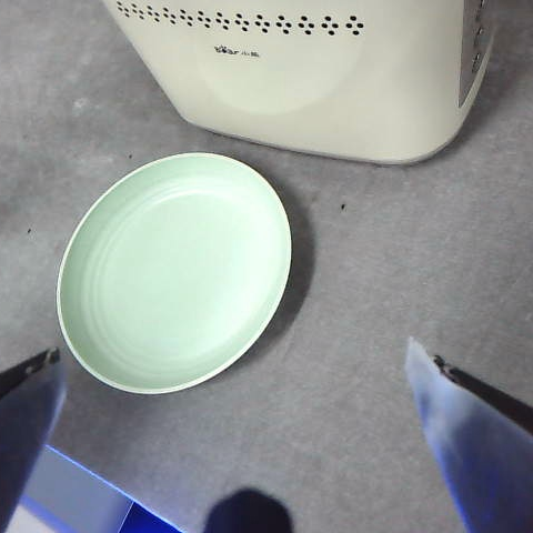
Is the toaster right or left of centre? Right.
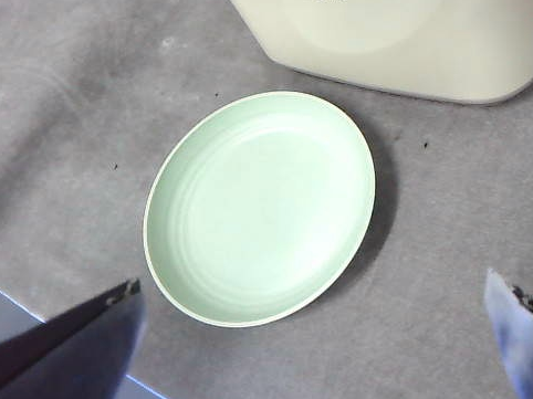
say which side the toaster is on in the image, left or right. Right.
